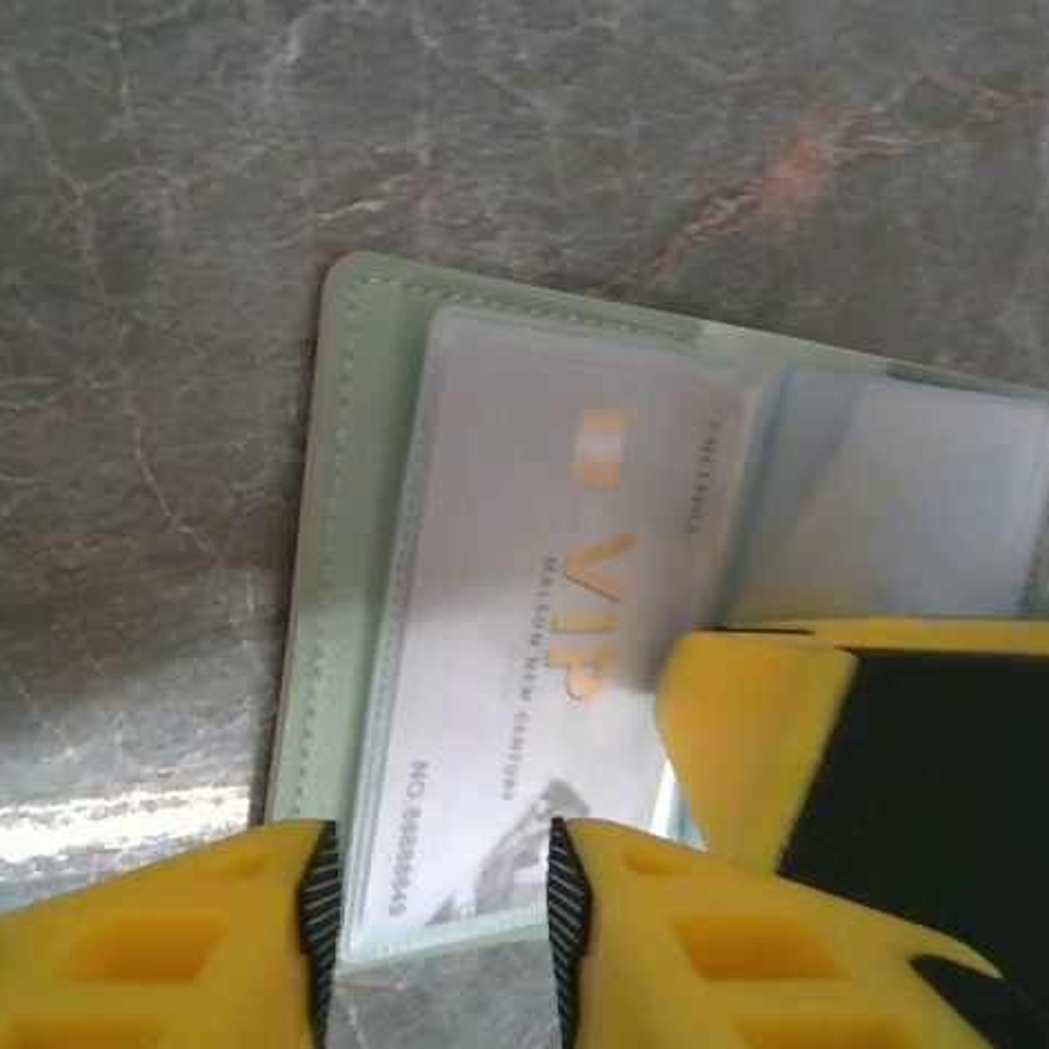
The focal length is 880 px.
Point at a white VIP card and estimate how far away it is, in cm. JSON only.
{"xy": [578, 461], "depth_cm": 12.5}
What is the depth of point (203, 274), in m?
0.104
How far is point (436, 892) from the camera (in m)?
0.133
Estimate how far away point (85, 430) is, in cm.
10.3
